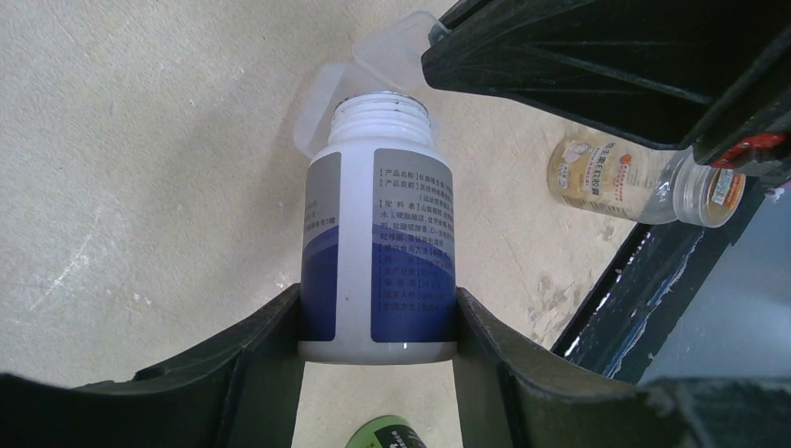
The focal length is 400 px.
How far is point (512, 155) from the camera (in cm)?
25.6
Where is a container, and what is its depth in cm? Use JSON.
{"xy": [624, 181], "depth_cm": 22.5}
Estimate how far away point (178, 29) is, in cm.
16.1
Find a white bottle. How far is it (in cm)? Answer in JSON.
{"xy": [377, 315], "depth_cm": 10.7}
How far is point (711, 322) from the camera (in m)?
0.421
